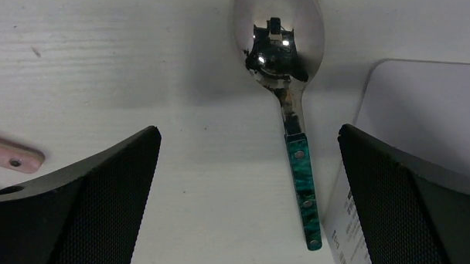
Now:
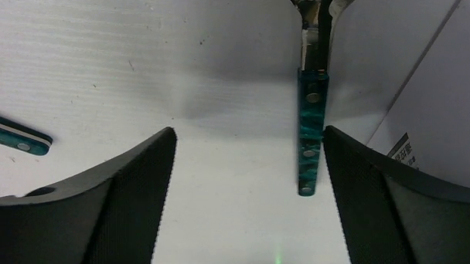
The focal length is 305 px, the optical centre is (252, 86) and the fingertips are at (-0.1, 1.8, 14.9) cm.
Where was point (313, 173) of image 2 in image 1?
[316, 223]
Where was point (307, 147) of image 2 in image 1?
[305, 198]
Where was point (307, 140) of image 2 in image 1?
[303, 192]
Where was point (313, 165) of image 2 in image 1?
[314, 215]
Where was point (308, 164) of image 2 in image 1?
[310, 214]
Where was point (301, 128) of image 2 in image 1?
[296, 181]
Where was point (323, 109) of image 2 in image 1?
[309, 162]
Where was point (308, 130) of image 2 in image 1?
[301, 182]
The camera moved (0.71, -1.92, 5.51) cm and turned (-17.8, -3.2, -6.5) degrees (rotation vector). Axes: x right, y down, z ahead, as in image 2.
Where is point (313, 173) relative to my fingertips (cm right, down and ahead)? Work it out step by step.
Same point in image 1: (316, 223)
Lens distortion: small
With the camera's turn undone = (316, 223) rotated by (17.8, 3.2, 6.5) degrees = (318, 128)
Parallax in y = 128 - 173 = -45 px
Pixels from centre = 128 - 86 = 42 px
Depth = (focal length * move down - pixels from centre * move ahead) / parallax = (305 * (-1.92) - 42 * 5.51) / (-45) = (-585.6 - 231.42) / (-45) = -817.02 / (-45) = 18.2 cm
Right of the camera = (x - centre x) * depth / focal length = (313 - 252) * 18.2 / 305 = 3.6 cm
Down from the camera = (y - centre y) * depth / focal length = (173 - 86) * 18.2 / 305 = 5.2 cm
From the fingertips = (right, down, depth) - fingertips = (3.6, 5.2, 18.2) - (-0.1, 1.8, 14.9) = (3.7, 3.4, 3.3) cm
Is that point where the fingertips would close? no
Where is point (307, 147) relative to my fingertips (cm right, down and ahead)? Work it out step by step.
Same point in image 1: (305, 198)
Lens distortion: small
With the camera's turn undone = (305, 198) rotated by (17.8, 3.2, 6.5) degrees = (312, 105)
Parallax in y = 105 - 147 = -42 px
Pixels from centre = 105 - 86 = 19 px
Depth = (focal length * move down - pixels from centre * move ahead) / parallax = (305 * (-1.92) - 19 * 5.51) / (-42) = (-585.6 - 104.69) / (-42) = -690.29 / (-42) = 16.4 cm
Right of the camera = (x - centre x) * depth / focal length = (307 - 252) * 16.4 / 305 = 3.0 cm
Down from the camera = (y - centre y) * depth / focal length = (147 - 86) * 16.4 / 305 = 3.3 cm
From the fingertips = (right, down, depth) - fingertips = (3.0, 3.3, 16.4) - (-0.1, 1.8, 14.9) = (3.1, 1.5, 1.5) cm
Is that point where the fingertips would close? no
